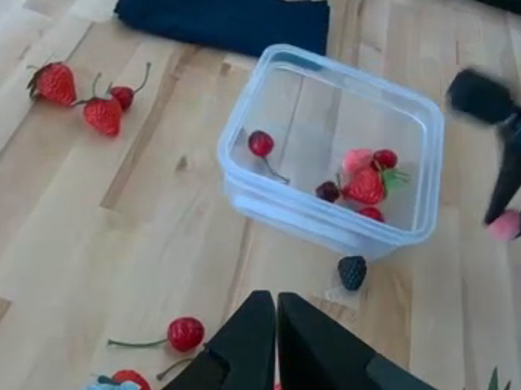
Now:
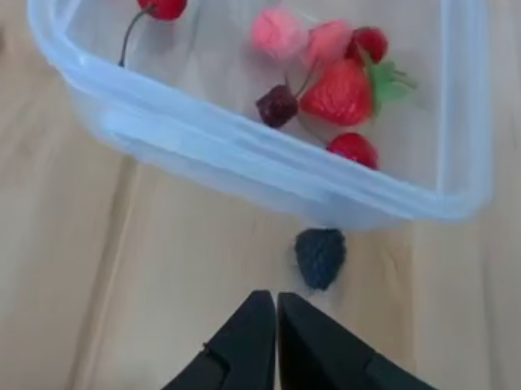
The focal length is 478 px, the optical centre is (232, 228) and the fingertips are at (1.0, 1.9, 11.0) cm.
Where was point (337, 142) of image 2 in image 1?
[362, 210]
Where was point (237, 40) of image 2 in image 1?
[307, 159]
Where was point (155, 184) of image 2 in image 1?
[262, 232]
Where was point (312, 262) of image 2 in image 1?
[347, 274]
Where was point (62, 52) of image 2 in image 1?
[227, 164]
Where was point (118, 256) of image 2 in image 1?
[243, 266]
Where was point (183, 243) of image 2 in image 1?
[276, 262]
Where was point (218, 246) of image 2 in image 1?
[294, 265]
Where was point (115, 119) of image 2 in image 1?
[240, 200]
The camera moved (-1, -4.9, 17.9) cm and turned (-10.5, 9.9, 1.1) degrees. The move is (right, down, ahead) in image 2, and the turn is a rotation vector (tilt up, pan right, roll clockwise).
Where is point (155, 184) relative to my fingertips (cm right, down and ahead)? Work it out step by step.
Match in image 1: (262, 232)
Lens distortion: small
With the camera's turn undone = (262, 232) rotated by (10.5, -9.9, -1.1) degrees = (178, 143)
Disparity in y = 143 − 184 = -41 px
Pixels from centre = 143 − 228 = -85 px
Depth = (focal length × move down − pixels from centre × move ahead) ÷ disparity = (478 × (-4.9) − (-85) × 17.9) ÷ (-41) = (-2342.2 − (-1521.5)) ÷ (-41) = -820.7 ÷ (-41) = 20.0 cm
Right of the camera = (x − centre x) × depth ÷ focal length = (155 − 232) × 20.0 ÷ 478 = -3.2 cm
Down from the camera = (y − centre y) × depth ÷ focal length = (184 − 228) × 20.0 ÷ 478 = -1.8 cm
Offset = (right, down, depth) − fingertips = (-3.2, -1.8, 20.0) − (1.0, 1.9, 11.0) = (-4.2, -3.7, 9.0) cm
Between the fingers? no
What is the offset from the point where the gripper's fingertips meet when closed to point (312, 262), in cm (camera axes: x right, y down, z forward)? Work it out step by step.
Match in image 1: (347, 274)
Lens distortion: small
With the camera's turn undone = (347, 274) rotated by (10.5, -9.9, -1.1) degrees = (262, 185)
Disparity in y = 185 − 262 = -77 px
Pixels from centre = 185 − 228 = -43 px
Depth = (focal length × move down − pixels from centre × move ahead) ÷ disparity = (478 × (-4.9) − (-43) × 17.9) ÷ (-77) = (-2342.2 − (-769.7)) ÷ (-77) = -1572.5 ÷ (-77) = 20.4 cm
Right of the camera = (x − centre x) × depth ÷ focal length = (312 − 232) × 20.4 ÷ 478 = 3.4 cm
Down from the camera = (y − centre y) × depth ÷ focal length = (262 − 228) × 20.4 ÷ 478 = 1.5 cm
Offset = (right, down, depth) − fingertips = (3.4, 1.5, 20.4) − (1.0, 1.9, 11.0) = (2.4, -0.4, 9.4) cm
Between the fingers? no
